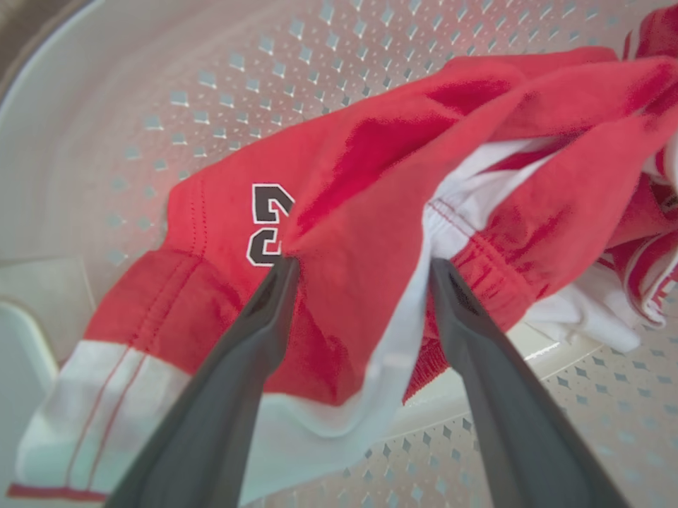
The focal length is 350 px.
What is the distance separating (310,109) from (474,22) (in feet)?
0.28

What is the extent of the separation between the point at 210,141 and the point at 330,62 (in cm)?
5.9

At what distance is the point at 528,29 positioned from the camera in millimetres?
162

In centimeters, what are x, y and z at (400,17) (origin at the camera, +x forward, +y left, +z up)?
(13.5, -2.5, 9.6)

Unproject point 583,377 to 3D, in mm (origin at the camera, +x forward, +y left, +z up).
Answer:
(185, -140, -71)

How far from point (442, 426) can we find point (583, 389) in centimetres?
8.2

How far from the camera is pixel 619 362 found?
17.9cm

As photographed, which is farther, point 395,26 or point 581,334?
point 581,334

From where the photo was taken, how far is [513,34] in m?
0.16

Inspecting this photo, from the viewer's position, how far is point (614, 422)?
0.505ft

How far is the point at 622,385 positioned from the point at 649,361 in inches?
0.82

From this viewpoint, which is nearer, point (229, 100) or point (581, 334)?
point (229, 100)

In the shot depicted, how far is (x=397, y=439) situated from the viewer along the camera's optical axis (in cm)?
20.6

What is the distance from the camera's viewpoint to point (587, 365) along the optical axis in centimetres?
19.0

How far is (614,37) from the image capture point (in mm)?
156

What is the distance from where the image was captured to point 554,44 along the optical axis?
0.546ft
